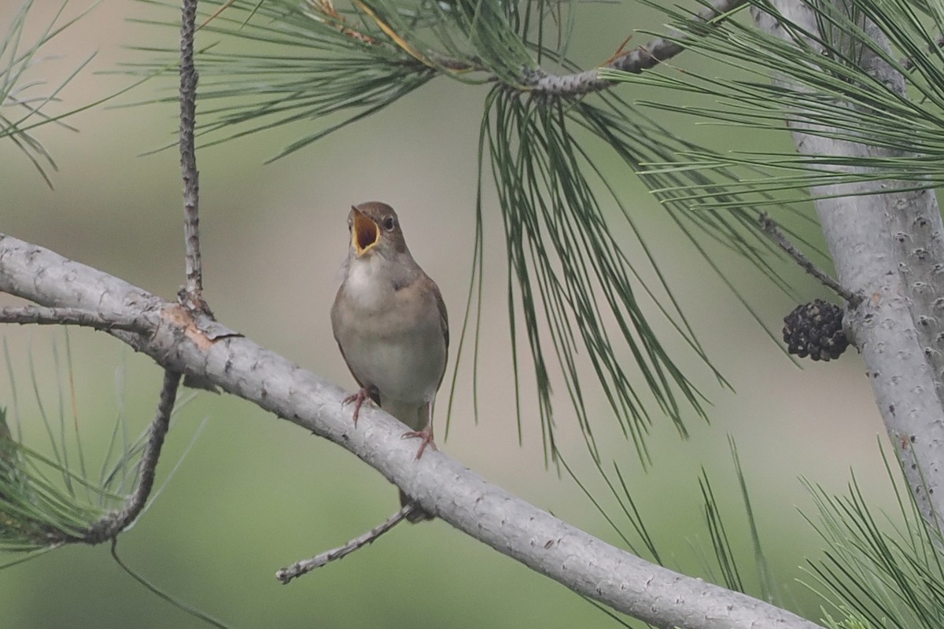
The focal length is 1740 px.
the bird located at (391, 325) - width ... 6 cm.
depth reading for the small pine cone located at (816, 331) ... 67 cm.
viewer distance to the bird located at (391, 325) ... 92 cm.
